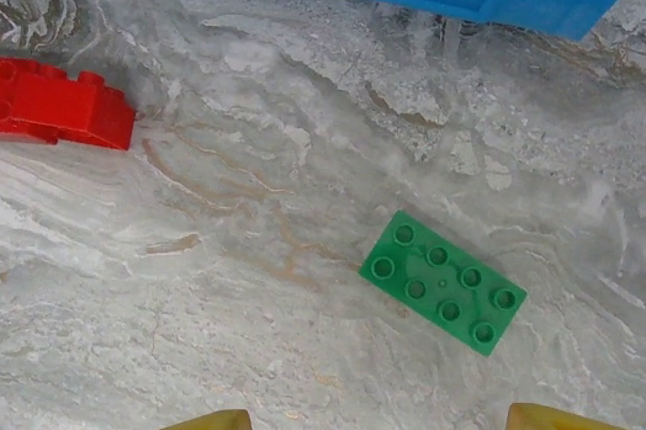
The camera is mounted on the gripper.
Is a gripper opening of 2 in wide enough to fit around the green lego at [462, 296]?
Yes

Identify the direction, left or right, in which the green lego at [462, 296] must move to be horizontally centred in the picture.
left

